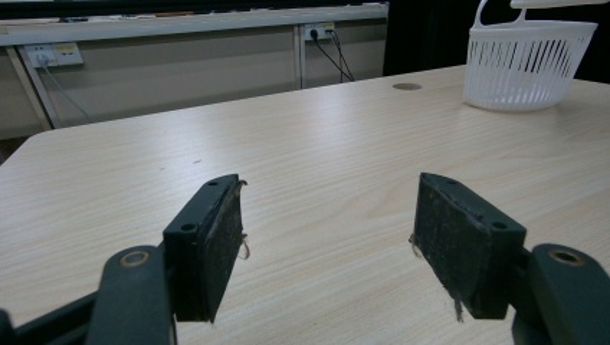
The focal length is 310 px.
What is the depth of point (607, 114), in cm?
38.0
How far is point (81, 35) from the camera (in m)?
1.219
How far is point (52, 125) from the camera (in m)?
1.307
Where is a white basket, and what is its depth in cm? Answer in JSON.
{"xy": [525, 53], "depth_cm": 35.0}
